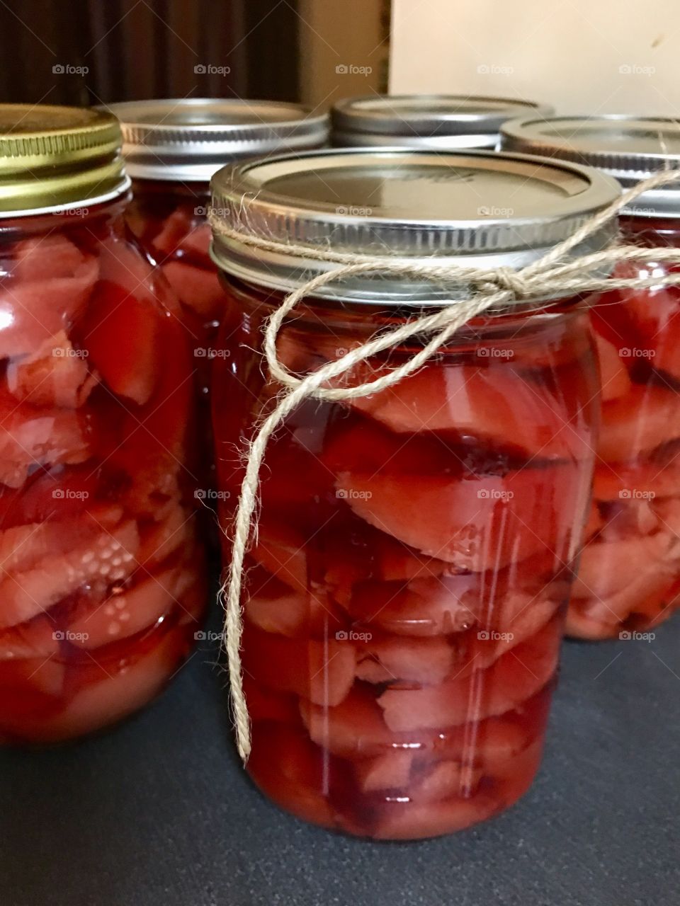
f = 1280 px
Prompt: camera to the fruit slice in jar near x=469, y=512 distance pls
Give it in millimeters.
Response: 282

Prompt: Give me a length estimate for the silver metal jar lid near x=402, y=213. Give it in millimeters.
Response: 86

Prompt: Any idea how wide the glass mason jar near x=408, y=492 is? Give it in millimeters.
Response: 83

Prompt: The fruit slice in jar near x=469, y=512 less wide than 9 mm?
Response: no

Prompt: Quick question, how long is the fruit slice in jar near x=469, y=512? Give it in millimeters.
Response: 50

Prompt: Give me the depth of the glass mason jar near x=408, y=492. Give it in millimeters.
Response: 278

Prompt: I'd like the distance from the camera to the silver metal jar lid near x=402, y=213. Give it in millimeters.
Response: 262

